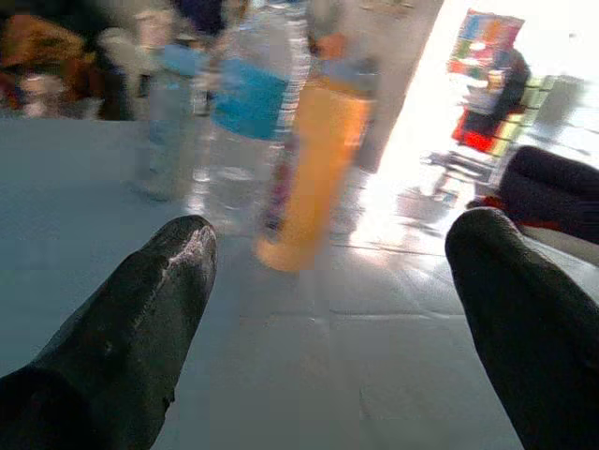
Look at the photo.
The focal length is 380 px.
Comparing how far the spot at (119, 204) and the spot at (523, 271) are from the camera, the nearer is the spot at (523, 271).
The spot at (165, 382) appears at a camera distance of 0.071 metres.
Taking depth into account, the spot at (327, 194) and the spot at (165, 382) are 0.222 metres apart.
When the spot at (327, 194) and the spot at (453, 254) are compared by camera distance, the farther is the spot at (327, 194).
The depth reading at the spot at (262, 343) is 0.232 metres.
